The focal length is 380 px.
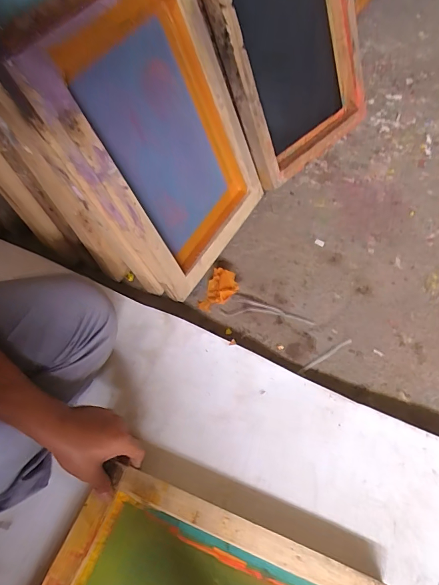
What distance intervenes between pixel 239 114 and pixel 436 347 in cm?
56.1

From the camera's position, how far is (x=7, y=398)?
0.440m

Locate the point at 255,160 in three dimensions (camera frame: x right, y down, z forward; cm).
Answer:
(7.4, -26.6, 78.4)

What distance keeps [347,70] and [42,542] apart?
109.0 centimetres

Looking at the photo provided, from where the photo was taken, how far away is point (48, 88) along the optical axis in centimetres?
45.4

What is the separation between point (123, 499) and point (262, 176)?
65.1cm

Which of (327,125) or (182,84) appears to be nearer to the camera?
(182,84)

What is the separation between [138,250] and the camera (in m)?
0.621

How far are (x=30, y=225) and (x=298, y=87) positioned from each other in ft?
2.412

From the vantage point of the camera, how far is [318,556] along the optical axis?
0.473 metres

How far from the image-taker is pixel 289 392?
615 mm

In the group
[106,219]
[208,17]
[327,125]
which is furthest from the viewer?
[327,125]

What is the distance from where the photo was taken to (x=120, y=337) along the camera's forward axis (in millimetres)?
646

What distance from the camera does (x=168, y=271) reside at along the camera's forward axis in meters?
0.644

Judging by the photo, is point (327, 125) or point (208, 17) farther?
point (327, 125)

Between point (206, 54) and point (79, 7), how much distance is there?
0.231m

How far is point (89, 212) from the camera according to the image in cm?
58.9

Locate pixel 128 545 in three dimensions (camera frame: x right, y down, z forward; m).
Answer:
(-0.126, 0.353, 0.500)

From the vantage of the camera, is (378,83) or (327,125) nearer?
(327,125)

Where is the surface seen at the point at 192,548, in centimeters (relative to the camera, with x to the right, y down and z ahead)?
(-3.8, 35.8, 50.1)

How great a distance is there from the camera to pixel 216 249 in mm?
736

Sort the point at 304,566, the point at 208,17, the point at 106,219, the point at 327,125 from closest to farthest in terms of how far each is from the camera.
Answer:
the point at 304,566
the point at 106,219
the point at 208,17
the point at 327,125

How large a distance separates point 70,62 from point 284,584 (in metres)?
0.732
